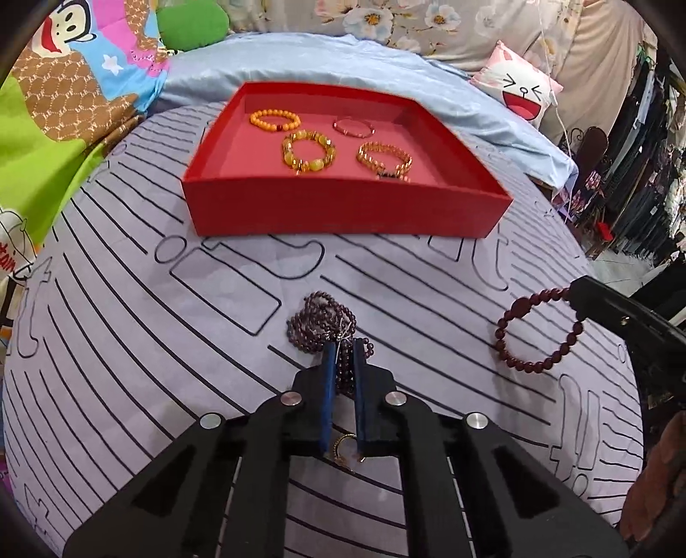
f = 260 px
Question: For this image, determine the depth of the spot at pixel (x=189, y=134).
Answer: Approx. 25 cm

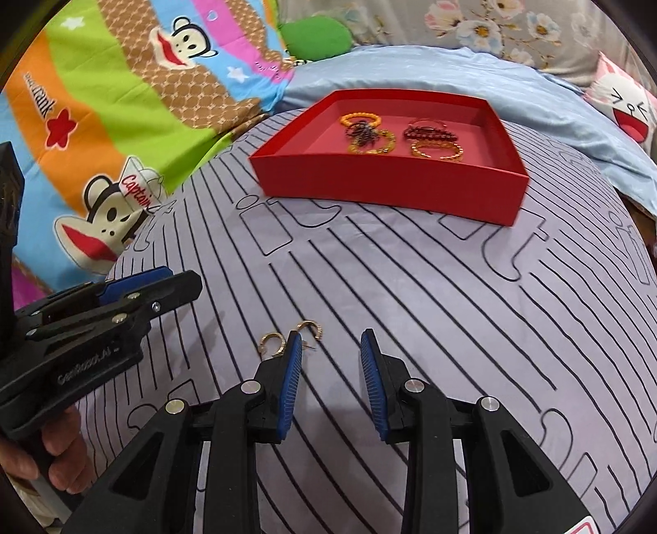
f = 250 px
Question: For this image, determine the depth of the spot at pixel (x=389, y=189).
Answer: Approx. 19 cm

